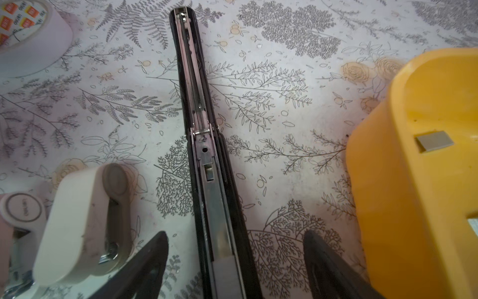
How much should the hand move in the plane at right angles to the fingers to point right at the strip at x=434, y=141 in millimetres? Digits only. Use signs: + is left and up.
[-165, +28]

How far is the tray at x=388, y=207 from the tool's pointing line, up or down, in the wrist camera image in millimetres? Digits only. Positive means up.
+18

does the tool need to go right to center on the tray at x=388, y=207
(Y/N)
Y

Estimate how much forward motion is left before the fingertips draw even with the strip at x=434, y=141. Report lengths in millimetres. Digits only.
61

